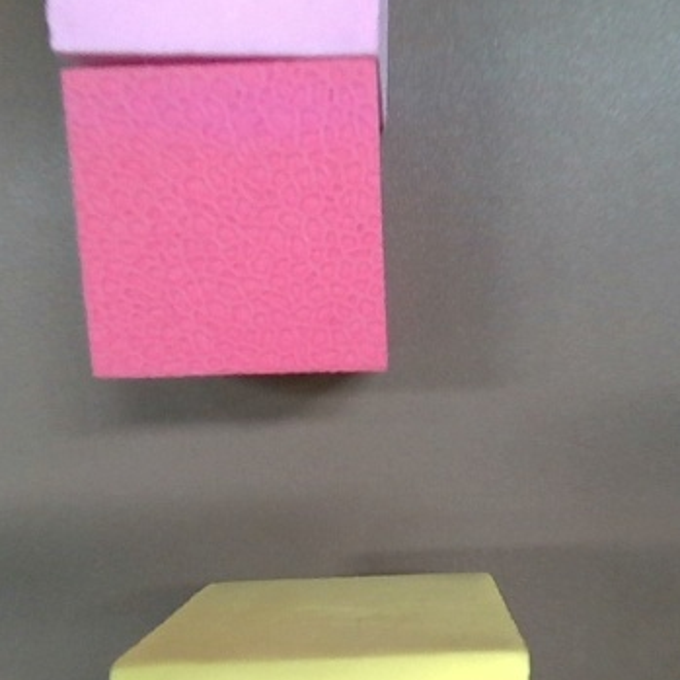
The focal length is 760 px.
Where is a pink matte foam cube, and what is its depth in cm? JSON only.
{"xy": [226, 176], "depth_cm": 14.8}
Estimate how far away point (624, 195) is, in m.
0.201
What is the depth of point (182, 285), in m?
0.152
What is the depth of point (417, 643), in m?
0.111
